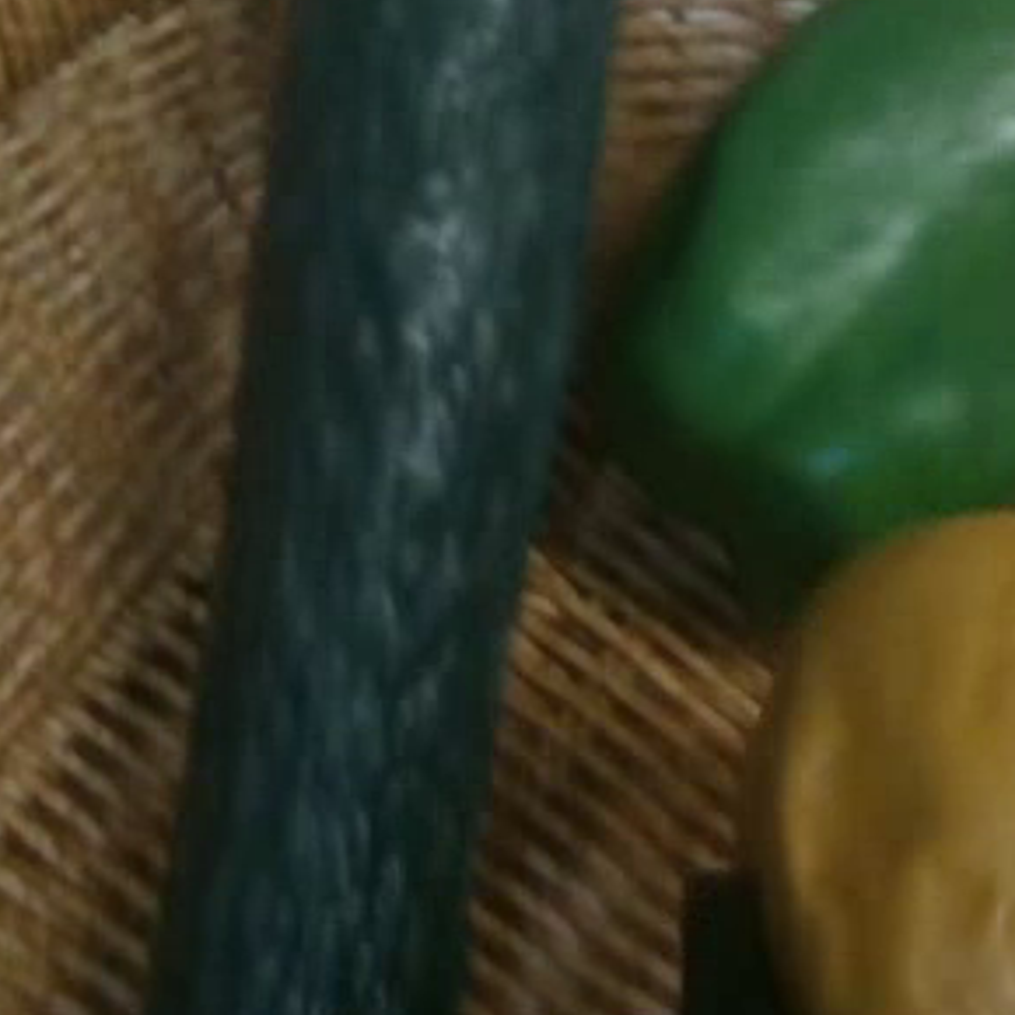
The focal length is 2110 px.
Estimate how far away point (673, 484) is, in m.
0.278
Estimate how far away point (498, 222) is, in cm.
22.6
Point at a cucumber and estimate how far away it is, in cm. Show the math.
Pixel: (418, 281)
Edges: (218, 580), (508, 629)
Size in pixels = √((508 - 218)² + (629 - 580)²) = 294 px
True size ≈ 3.1 cm
Depth = focal length · true size / size in pixels = 2110 · 3.1 / 294 = 22.2 cm
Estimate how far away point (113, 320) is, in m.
0.285
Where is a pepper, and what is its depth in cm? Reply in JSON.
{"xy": [960, 229], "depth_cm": 26.6}
